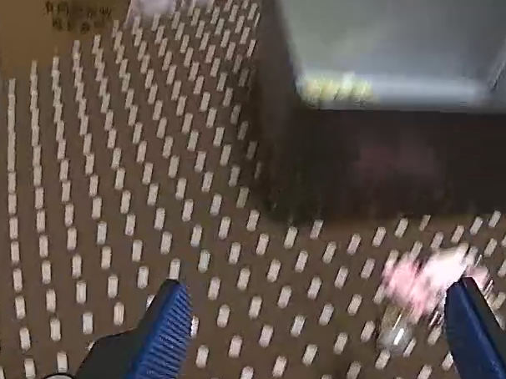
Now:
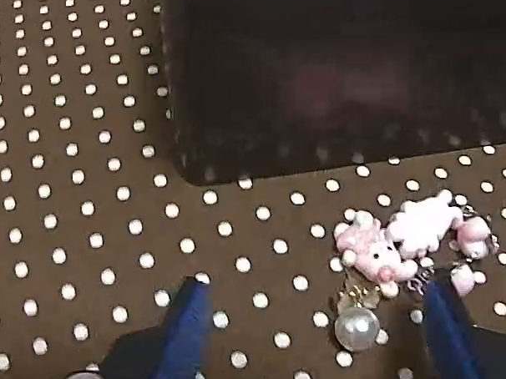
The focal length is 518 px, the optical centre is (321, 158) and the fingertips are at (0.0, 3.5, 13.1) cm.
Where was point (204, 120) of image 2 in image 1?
[292, 177]
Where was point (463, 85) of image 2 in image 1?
[481, 168]
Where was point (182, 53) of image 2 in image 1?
[285, 129]
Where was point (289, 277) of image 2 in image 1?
[344, 304]
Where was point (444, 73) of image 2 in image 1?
[467, 159]
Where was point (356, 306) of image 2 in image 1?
[393, 328]
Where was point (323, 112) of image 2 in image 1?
[379, 179]
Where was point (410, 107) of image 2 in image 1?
[441, 179]
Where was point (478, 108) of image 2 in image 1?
[491, 184]
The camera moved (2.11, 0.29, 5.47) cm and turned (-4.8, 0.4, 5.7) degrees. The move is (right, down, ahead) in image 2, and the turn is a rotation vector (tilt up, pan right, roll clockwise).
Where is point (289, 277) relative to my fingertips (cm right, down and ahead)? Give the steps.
Match in image 1: (344, 304)
Lens distortion: small
Without the rotation = (344, 304) rotated by (4.8, -0.4, -5.7) degrees = (352, 255)
Shift in x = 352 - 289 = 63 px
Pixels from centre = 352 - 321 = 31 px
Depth = (focal length * move right - pixels from centre * move ahead) / shift = (518 * 2.11 - 31 * 5.47) / 63 = (1092.98 - 169.57) / 63 = 923.41 / 63 = 14.7 cm
Right of the camera = (x - centre x) * depth / focal length = (289 - 321) * 14.7 / 518 = -0.9 cm
Down from the camera = (y - centre y) * depth / focal length = (277 - 158) * 14.7 / 518 = 3.4 cm
Offset = (right, down, depth) - fingertips = (-0.9, 3.4, 14.7) - (0.0, 3.5, 13.1) = (-0.9, -0.1, 1.6) cm
Between the fingers? no
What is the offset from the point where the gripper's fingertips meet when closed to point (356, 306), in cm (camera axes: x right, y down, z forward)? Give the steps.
Match in image 1: (393, 328)
Lens distortion: too large to triangulate
Estimated depth ≈ 12.6 cm
Right of the camera = (x - centre x) * depth / focal length = (356 - 321) * 12.6 / 518 = 0.9 cm
Down from the camera = (y - centre y) * depth / focal length = (306 - 158) * 12.6 / 518 = 3.6 cm
Offset = (right, down, depth) - fingertips = (0.9, 3.6, 12.6) - (0.0, 3.5, 13.1) = (0.9, 0.1, -0.5) cm
Between the fingers? yes
